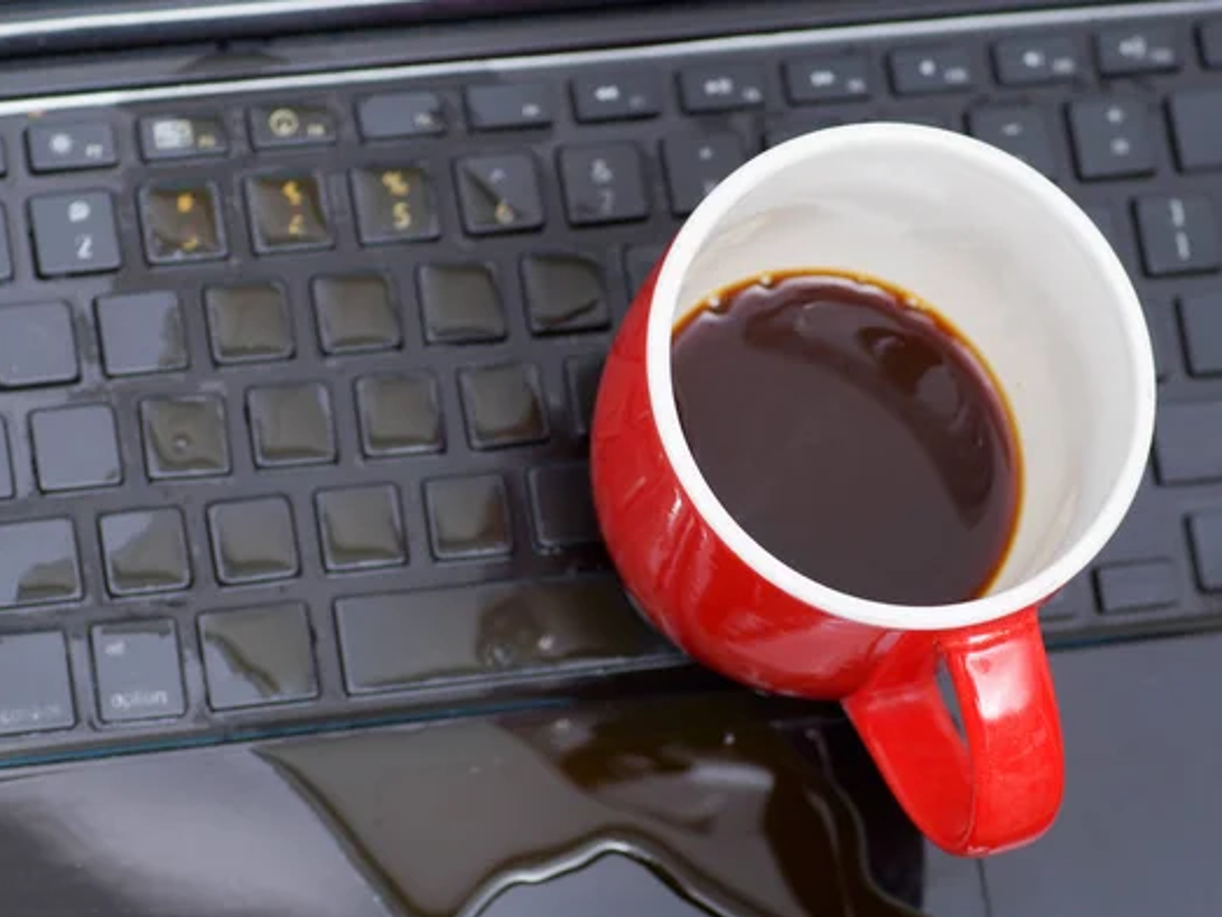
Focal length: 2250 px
the red mug seen at [1048, 390] width: 9 cm.
the mug rim seen at [759, 551] width: 8 cm.
straight-line distance the mug rim seen at [759, 551] to the red mug seen at [1048, 390]: 7 cm.
estimated depth of the mug rim seen at [759, 551]: 35 cm.
